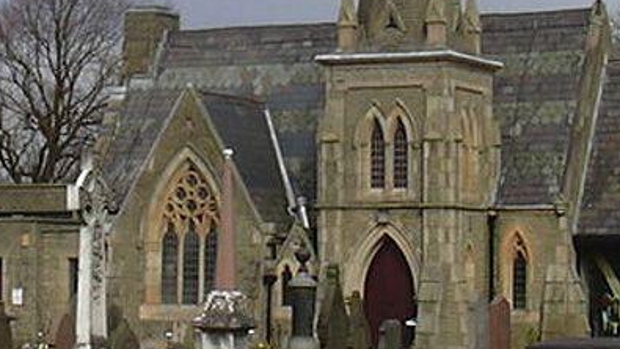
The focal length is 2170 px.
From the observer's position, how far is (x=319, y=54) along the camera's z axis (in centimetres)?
5402

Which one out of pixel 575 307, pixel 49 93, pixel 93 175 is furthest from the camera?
pixel 49 93

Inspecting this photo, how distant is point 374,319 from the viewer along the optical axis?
165 feet

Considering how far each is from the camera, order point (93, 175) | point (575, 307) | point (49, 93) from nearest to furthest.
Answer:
point (93, 175), point (575, 307), point (49, 93)

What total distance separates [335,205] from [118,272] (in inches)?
207

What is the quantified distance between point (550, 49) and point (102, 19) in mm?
24246

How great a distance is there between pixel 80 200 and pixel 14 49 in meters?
49.5

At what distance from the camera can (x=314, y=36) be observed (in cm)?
5610

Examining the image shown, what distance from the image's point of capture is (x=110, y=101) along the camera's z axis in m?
57.3

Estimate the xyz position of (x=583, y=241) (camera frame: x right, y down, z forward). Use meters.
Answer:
(6.26, 1.53, 49.91)

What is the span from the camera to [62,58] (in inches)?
2832

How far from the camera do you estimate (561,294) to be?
48799 mm

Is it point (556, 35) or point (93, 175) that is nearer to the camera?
point (93, 175)

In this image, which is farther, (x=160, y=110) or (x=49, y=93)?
(x=49, y=93)

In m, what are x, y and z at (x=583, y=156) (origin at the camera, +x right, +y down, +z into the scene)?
(6.41, -0.42, 51.06)

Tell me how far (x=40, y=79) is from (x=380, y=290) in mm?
24629

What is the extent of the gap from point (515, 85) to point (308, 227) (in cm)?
623

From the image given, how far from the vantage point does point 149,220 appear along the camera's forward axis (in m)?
51.2

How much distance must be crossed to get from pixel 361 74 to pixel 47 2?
25251mm

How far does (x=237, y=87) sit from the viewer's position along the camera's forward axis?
5592cm

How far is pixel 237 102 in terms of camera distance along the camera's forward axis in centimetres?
5299

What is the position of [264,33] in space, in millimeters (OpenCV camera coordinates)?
(-1197, -3694, 57055)

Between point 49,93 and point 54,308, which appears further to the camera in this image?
point 49,93
